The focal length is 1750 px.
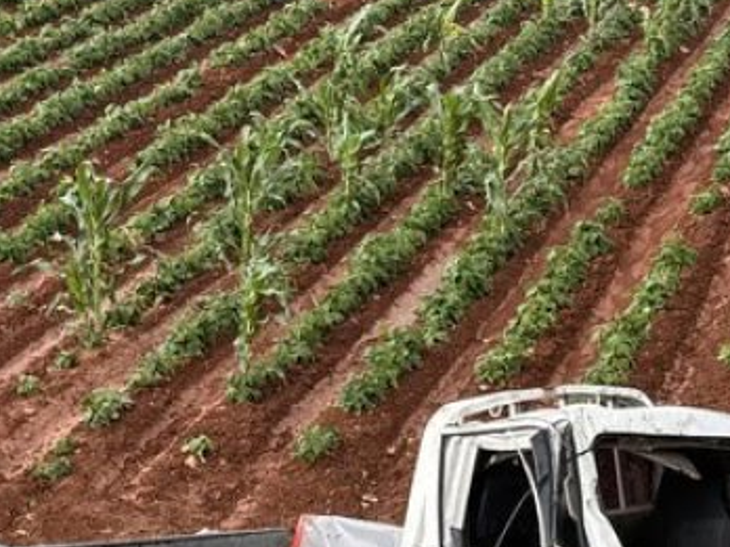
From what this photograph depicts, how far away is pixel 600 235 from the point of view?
1637cm

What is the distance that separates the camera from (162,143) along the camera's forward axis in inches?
722

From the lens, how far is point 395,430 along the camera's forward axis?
503 inches

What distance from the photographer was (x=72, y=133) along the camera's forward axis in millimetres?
19614

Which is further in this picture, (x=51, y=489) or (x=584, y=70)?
(x=584, y=70)

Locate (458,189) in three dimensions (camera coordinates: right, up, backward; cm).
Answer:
(91, 82, -1777)

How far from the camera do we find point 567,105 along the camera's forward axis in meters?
21.0

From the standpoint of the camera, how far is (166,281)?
1521 cm

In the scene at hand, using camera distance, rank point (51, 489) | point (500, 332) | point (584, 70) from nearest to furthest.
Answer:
point (51, 489), point (500, 332), point (584, 70)

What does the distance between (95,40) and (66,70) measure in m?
1.24

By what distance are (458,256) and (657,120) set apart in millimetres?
4601

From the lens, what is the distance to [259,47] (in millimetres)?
22568

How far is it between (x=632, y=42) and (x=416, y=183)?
21.1 feet

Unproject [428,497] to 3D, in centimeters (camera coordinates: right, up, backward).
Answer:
(24, -86, -669)

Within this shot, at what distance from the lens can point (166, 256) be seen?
16.0 m

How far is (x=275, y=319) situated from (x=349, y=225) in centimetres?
236

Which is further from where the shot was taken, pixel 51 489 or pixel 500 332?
pixel 500 332

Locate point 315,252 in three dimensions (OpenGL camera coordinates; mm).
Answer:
(-461, 183, -16073)

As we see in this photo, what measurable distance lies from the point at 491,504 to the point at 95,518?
16.8 ft

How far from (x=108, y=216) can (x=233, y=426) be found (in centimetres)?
344

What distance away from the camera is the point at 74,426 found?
12.7 meters

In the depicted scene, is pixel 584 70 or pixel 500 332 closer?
pixel 500 332

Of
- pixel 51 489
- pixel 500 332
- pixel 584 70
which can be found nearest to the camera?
pixel 51 489
